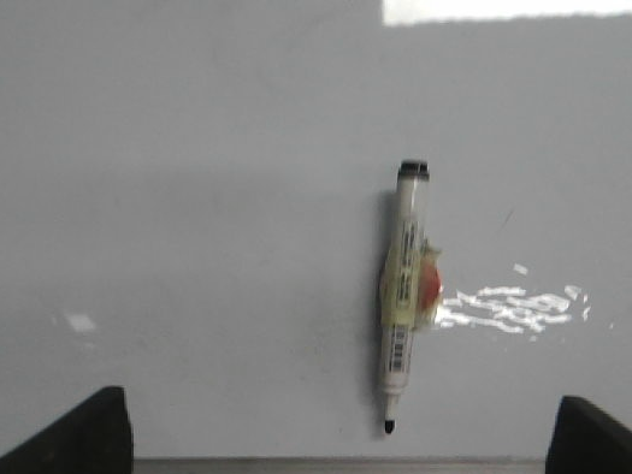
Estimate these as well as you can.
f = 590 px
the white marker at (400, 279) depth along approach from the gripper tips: 6.6 inches
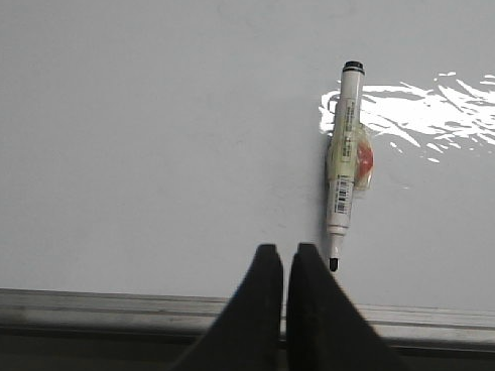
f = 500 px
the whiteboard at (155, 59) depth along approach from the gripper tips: 10.7 inches
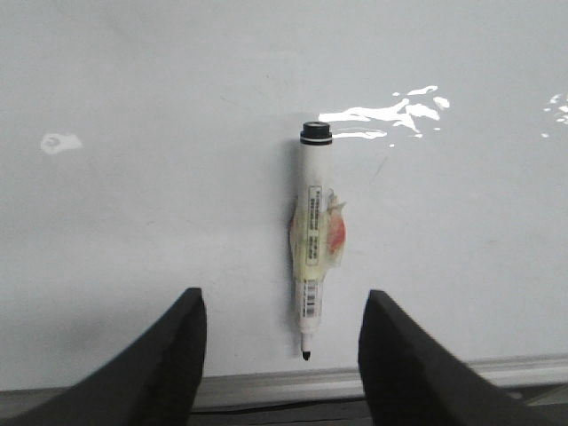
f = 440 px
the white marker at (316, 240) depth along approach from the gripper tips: 3.9 inches
